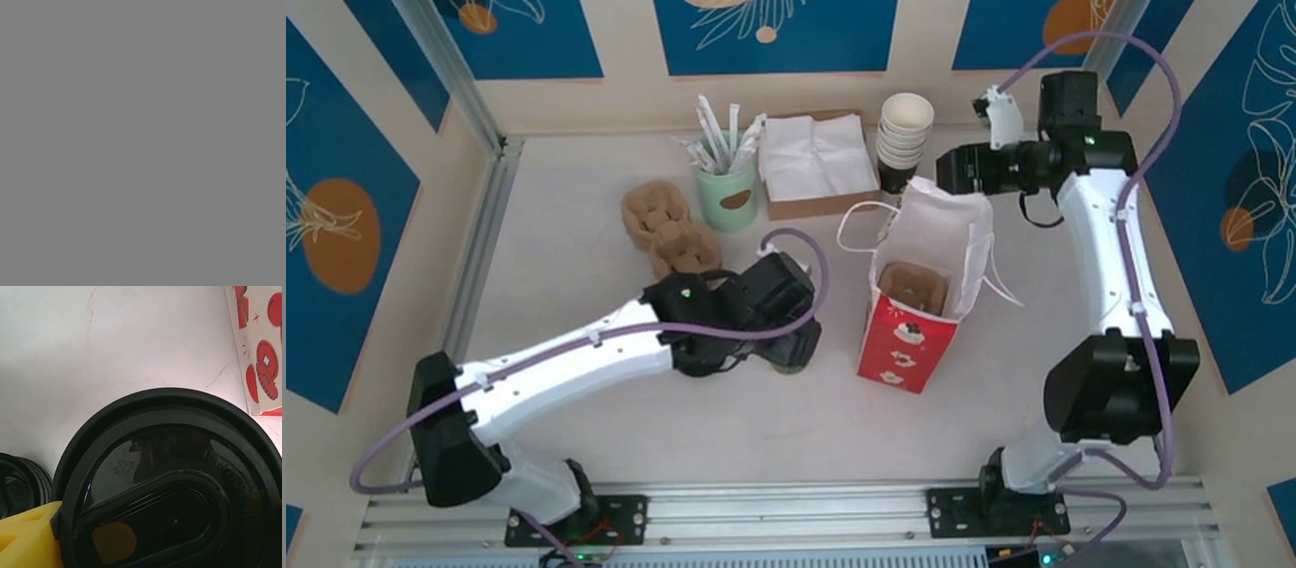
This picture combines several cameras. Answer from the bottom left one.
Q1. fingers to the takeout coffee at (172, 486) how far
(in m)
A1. Distance is 0.014 metres.

